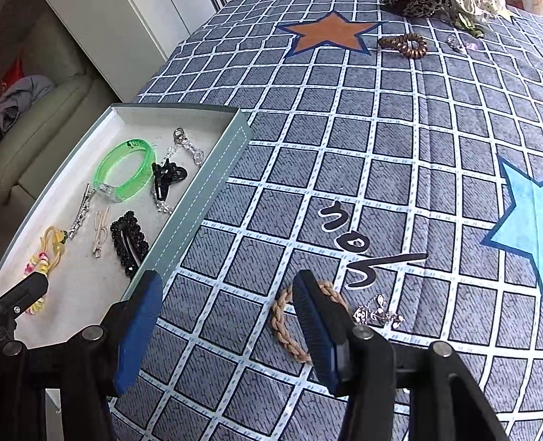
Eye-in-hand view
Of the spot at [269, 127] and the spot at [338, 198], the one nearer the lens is the spot at [338, 198].
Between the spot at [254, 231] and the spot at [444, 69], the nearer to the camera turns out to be the spot at [254, 231].
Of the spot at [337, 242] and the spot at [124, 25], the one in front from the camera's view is the spot at [337, 242].
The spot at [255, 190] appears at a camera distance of 23.0 centimeters.
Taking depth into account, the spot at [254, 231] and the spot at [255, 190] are 3.6 centimeters apart.
